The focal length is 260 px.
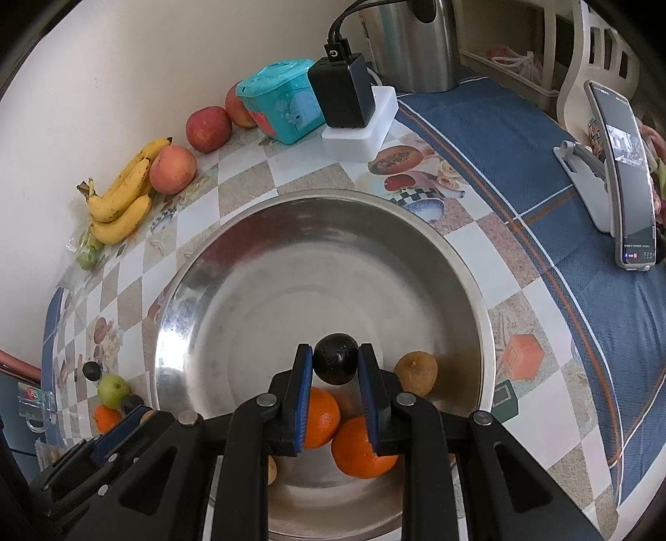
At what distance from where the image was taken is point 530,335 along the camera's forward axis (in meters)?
0.12

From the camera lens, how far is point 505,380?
0.397ft

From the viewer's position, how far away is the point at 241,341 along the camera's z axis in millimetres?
183

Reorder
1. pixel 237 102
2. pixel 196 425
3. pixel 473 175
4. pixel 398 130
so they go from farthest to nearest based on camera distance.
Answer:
pixel 237 102 > pixel 398 130 > pixel 473 175 > pixel 196 425

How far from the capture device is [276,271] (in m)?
0.20

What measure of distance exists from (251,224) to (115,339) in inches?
9.84

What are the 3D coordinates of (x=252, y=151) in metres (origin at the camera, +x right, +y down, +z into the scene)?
(-0.099, -0.169, 0.279)

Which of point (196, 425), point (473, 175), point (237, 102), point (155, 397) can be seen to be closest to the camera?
point (196, 425)

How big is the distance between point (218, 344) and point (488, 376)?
0.19 metres

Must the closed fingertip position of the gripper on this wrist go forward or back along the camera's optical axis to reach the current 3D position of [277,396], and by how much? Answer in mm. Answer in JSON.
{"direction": "back", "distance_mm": 44}

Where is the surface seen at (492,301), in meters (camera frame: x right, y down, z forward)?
(0.104, 0.010, 0.141)

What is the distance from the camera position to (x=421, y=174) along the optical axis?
195 millimetres

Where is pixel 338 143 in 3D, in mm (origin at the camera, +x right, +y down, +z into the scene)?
(6, -131, 209)

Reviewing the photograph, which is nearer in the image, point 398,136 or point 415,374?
point 415,374

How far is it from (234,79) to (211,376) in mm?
433

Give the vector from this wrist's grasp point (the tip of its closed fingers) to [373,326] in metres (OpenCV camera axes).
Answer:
(0.026, -0.011, 0.031)

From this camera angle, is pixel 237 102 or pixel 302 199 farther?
pixel 237 102

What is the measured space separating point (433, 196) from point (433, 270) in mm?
79

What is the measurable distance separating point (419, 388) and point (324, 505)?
0.317ft

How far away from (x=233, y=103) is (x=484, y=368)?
1.311ft

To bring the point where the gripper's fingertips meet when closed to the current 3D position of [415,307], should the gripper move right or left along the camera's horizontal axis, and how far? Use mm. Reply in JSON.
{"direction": "right", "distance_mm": 51}

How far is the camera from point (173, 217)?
10.86 inches

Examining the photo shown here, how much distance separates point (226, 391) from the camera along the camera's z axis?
170mm

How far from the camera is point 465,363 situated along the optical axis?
0.385 ft

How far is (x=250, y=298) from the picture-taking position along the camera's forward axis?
0.19 m

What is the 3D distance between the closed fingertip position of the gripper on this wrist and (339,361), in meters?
0.01

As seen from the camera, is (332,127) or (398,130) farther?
(398,130)
